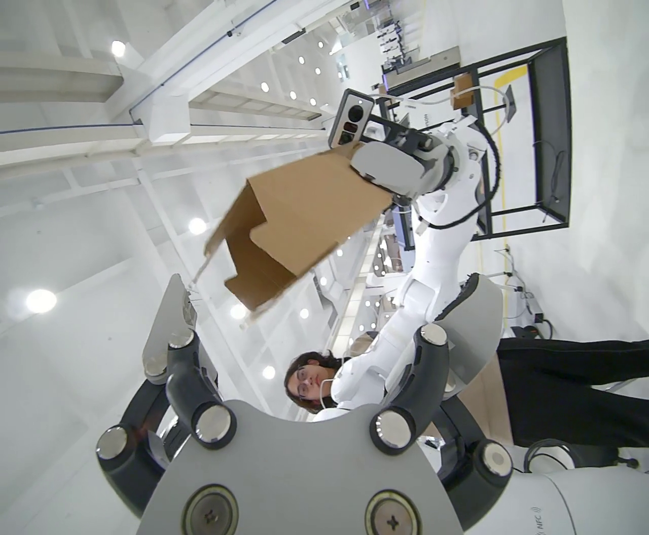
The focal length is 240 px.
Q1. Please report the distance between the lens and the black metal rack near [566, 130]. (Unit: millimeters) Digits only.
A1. 1075

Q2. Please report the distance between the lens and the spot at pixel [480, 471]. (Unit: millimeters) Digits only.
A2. 62

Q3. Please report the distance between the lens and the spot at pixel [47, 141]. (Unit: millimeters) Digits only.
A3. 1917

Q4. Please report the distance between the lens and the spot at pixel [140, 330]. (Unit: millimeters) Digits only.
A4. 2692

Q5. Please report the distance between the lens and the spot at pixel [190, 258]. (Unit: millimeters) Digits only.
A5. 3330

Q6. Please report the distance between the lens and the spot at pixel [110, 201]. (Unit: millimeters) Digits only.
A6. 2621

